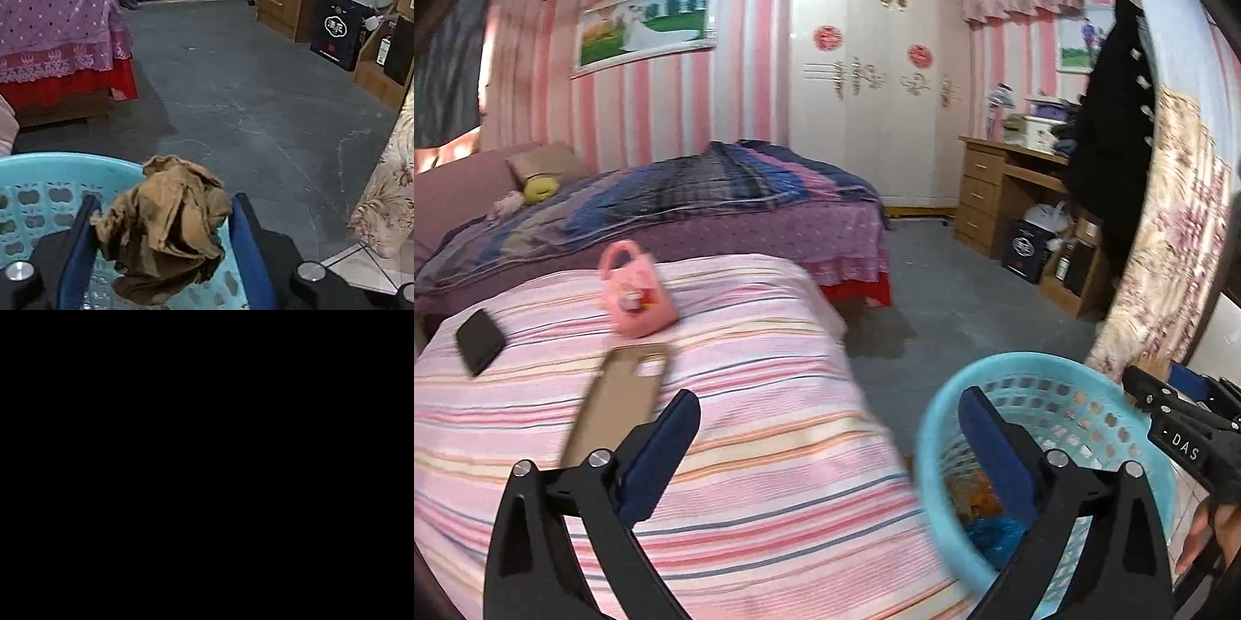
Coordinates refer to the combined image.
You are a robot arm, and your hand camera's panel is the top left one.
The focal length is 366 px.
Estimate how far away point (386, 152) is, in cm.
58.2
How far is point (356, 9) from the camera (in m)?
1.470
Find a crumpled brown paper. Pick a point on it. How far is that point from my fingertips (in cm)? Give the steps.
Where the fingertips would meet: at (164, 208), depth ≈ 12.9 cm
Crumpled brown paper: at (167, 228), depth ≈ 10.7 cm
Forward = object depth − fingertip depth = 10.7 − 12.9 = -2.2 cm
Right of the fingertips ≈ 0.1 cm
Down from the fingertips ≈ 0.0 cm
Distance = √(forward² + right² + down²) = √((-2.2)² + 0.1² + 0.0²) = 2.2 cm
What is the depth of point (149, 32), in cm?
186.9
